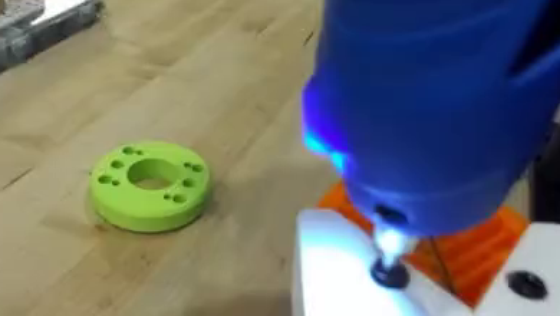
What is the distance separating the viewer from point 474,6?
0.283 ft

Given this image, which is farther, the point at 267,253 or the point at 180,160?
the point at 180,160

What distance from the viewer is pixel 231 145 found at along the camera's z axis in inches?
18.19

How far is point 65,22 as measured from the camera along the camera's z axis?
57.2 cm

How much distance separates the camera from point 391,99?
10.0 centimetres

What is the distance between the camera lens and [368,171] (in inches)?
4.62

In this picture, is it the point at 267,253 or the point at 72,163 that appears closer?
the point at 267,253

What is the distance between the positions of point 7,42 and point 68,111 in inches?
4.01

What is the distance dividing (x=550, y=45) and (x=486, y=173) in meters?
0.029

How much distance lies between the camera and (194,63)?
57.1 centimetres

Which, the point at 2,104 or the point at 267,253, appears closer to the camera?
the point at 267,253

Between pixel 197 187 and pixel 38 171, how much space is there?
12.7 cm

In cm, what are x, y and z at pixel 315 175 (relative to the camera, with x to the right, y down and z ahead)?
(3.0, 1.5, 44.4)

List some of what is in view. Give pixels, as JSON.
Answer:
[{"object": "clear box", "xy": [3, 20]}]

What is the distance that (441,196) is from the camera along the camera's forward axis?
0.114 metres

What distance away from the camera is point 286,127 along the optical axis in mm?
497

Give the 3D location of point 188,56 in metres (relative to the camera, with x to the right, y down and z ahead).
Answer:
(-0.103, -0.114, 0.585)

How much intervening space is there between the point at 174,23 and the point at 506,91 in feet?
1.976
